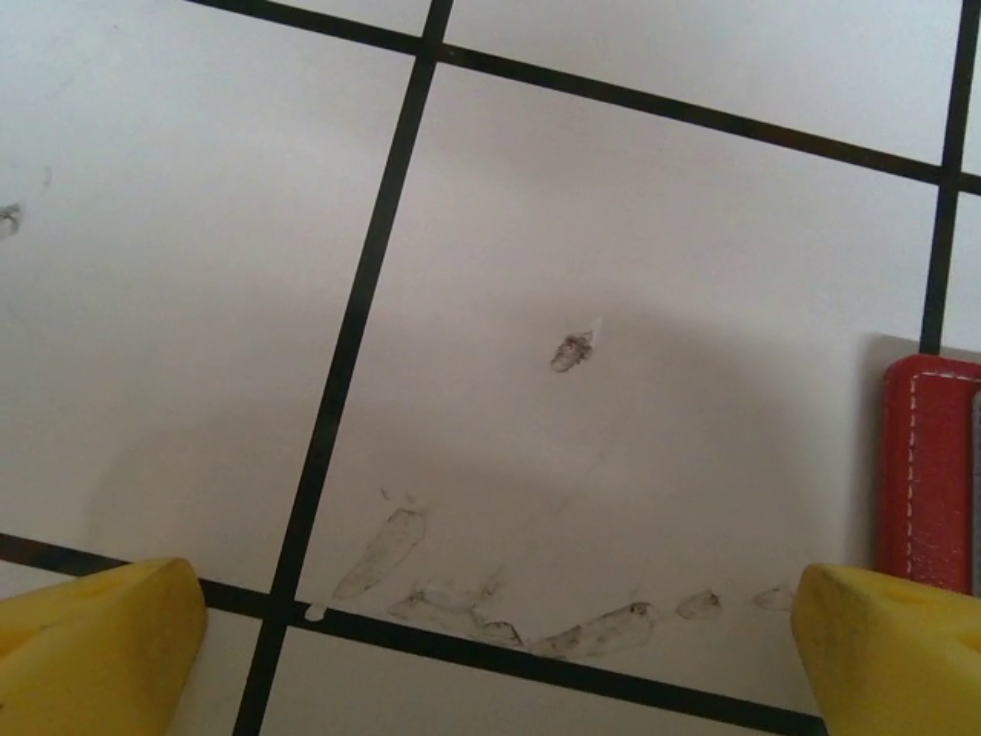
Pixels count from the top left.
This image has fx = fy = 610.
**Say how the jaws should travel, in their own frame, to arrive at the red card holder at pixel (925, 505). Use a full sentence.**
The fingertips will meet the red card holder at pixel (925, 505) after a gripper-frame move of 7.1 cm right, 0.8 cm up and 1.1 cm forward.

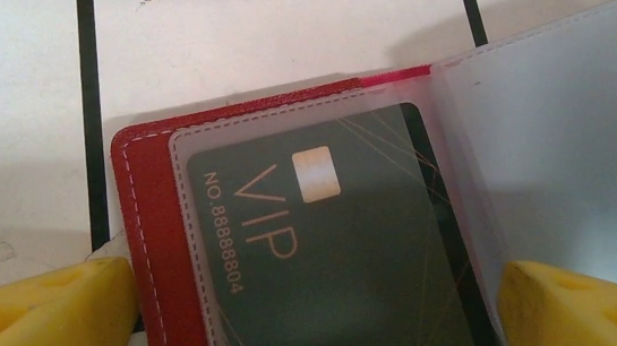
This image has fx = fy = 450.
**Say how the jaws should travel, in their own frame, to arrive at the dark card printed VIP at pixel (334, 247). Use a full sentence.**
The fingertips will meet the dark card printed VIP at pixel (334, 247) after a gripper-frame move of 0.4 cm right, 0.6 cm up and 0.4 cm forward.

